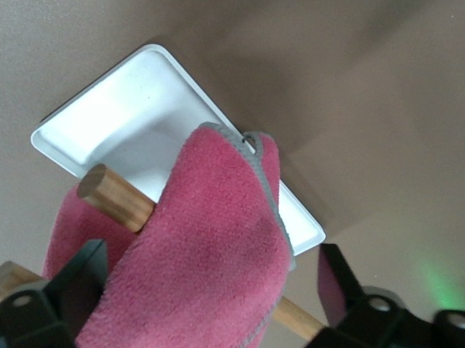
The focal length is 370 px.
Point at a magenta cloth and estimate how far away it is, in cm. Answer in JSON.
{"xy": [196, 281], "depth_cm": 15.1}
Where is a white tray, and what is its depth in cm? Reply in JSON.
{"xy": [130, 123], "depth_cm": 23.5}
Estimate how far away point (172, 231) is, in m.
0.147
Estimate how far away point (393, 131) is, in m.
0.280
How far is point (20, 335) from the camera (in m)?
0.088
